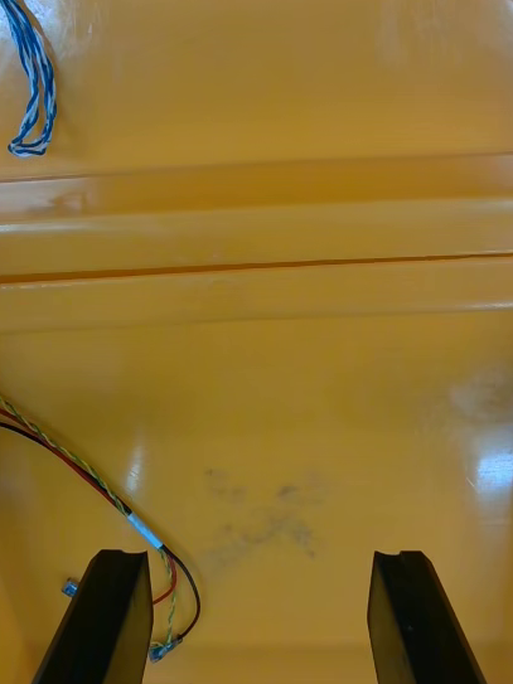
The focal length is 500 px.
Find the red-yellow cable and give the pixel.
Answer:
(146, 534)

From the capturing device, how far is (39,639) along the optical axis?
0.978ft

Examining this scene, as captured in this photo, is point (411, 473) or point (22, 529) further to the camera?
point (22, 529)

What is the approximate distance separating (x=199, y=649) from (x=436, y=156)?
0.290 m

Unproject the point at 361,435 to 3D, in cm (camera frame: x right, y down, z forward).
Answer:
(4.8, 4.2, 22.7)

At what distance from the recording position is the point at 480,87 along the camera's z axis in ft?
0.539

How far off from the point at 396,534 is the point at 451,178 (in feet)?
0.590

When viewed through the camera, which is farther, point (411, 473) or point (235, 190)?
point (411, 473)

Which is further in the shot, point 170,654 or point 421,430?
point 170,654

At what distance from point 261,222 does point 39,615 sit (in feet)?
0.911

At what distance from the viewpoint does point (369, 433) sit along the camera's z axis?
22.7 cm

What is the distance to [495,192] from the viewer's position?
0.127 m

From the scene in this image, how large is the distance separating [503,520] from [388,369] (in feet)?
0.346

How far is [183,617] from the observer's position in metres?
0.283

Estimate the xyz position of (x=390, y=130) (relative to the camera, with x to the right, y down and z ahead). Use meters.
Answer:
(0.047, -0.075, 0.172)

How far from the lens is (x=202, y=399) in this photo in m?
0.223

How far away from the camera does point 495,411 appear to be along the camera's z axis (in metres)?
0.219

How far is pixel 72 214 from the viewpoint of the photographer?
0.429 ft
